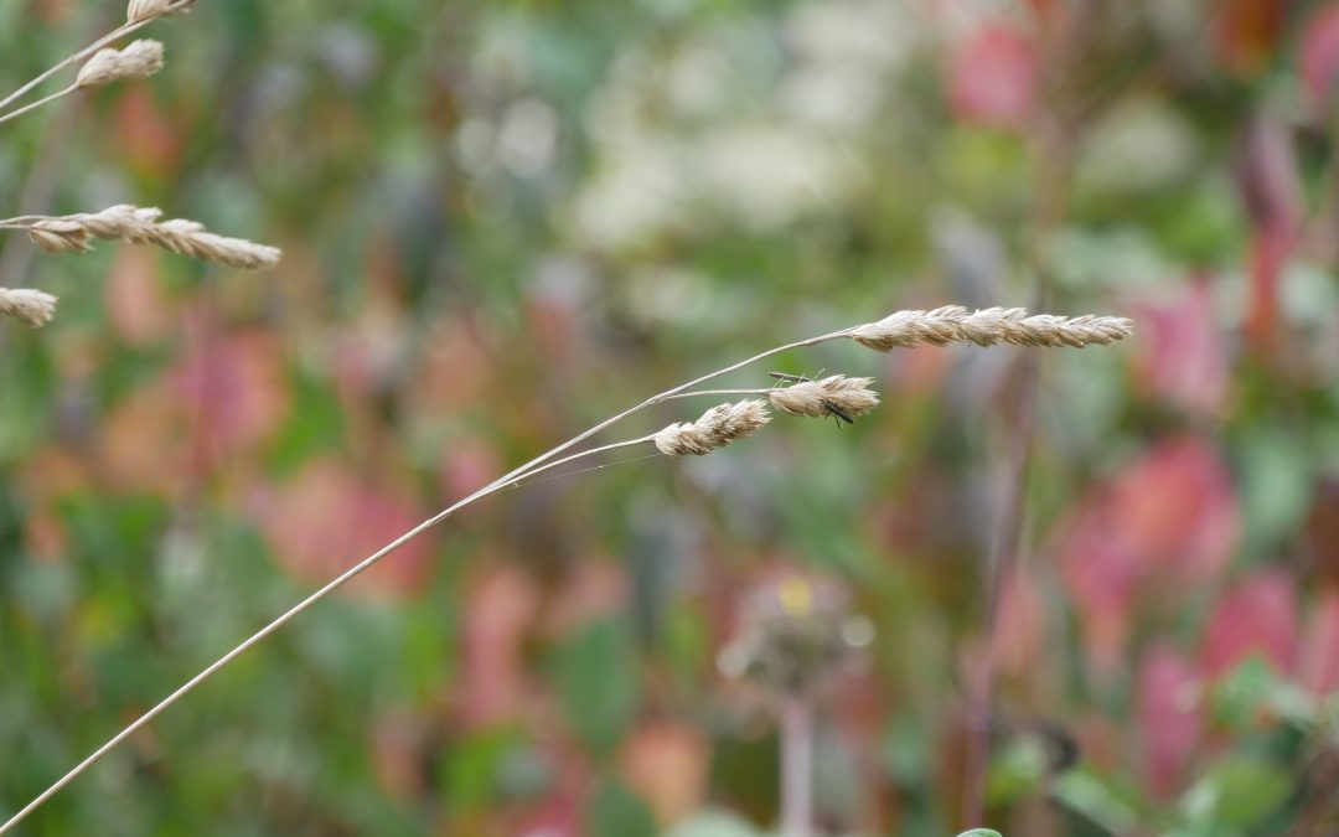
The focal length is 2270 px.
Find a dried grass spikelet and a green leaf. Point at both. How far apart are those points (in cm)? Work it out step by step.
Dried grass spikelet: at (989, 327), depth ≈ 31.5 cm
Green leaf: at (599, 682), depth ≈ 53.9 cm
Gap across the image ≈ 9.7 cm
Depth gap = 53.9 - 31.5 = 22.4 cm
Straight-line distance = sqrt(gap across the image^2 + depth gap^2) = sqrt(9.7^2 + 22.4^2) = 24.4 cm
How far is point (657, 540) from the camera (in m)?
0.539
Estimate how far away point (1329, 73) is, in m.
0.570
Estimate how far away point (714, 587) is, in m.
0.598
